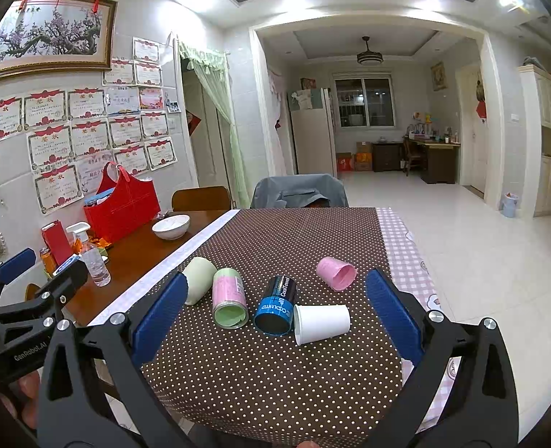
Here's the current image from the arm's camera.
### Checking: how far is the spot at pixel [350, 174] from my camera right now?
4.373 m

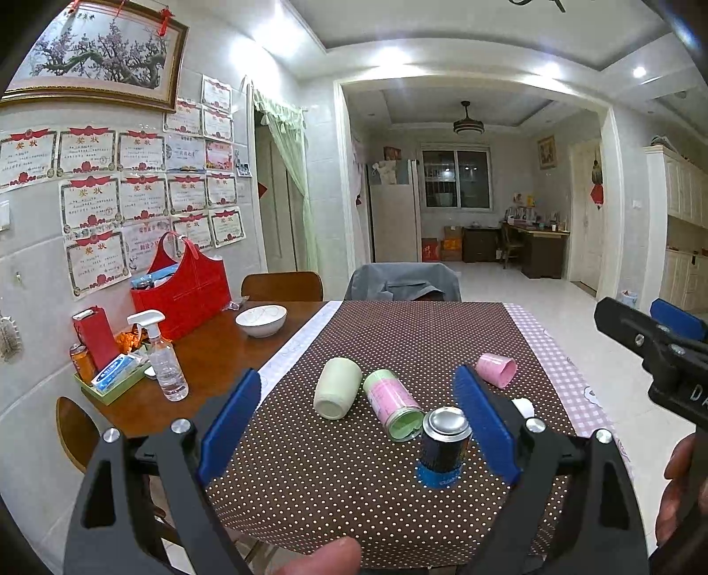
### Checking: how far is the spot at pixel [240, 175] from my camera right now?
1.448 m

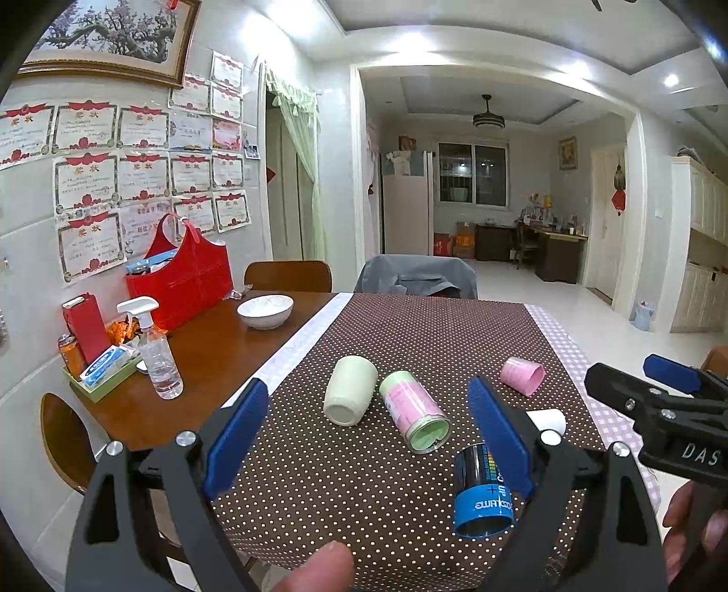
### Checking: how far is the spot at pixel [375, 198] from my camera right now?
3.355 m

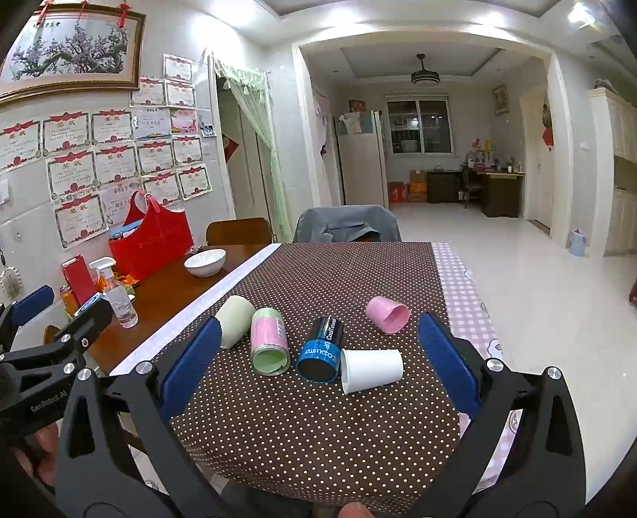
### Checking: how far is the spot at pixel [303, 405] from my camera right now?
0.319 m

